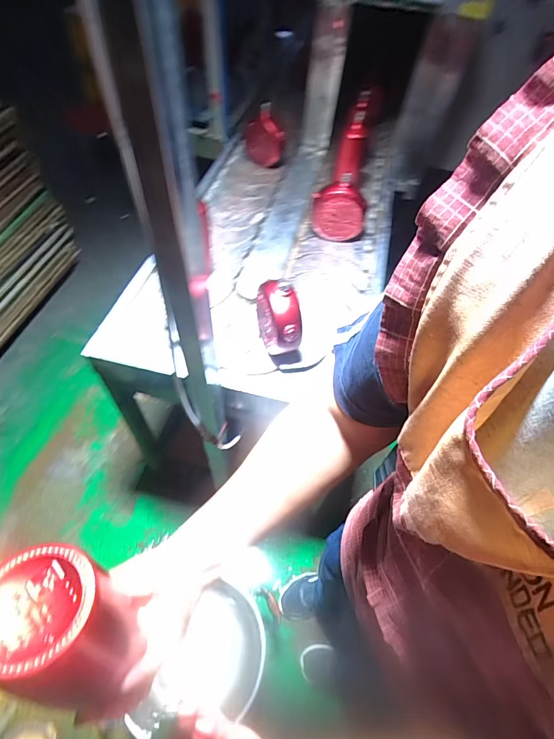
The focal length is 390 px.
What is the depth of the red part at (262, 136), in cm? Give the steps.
Edge pixels: (266, 103), (266, 168)
True size: about 20.3 cm
Apparent size = 168 - 103 = 65 px
Depth = focal length * true size / apparent size = 390 * 20.3 / 65 = 121.8 cm
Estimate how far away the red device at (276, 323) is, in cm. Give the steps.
Edge pixels: (272, 279), (285, 364)
True size: about 16.2 cm
Apparent size = sqrt((285 - 272)^2 + (364 - 279)^2) = 86 px
Depth = focal length * true size / apparent size = 390 * 16.2 / 86 = 73.5 cm
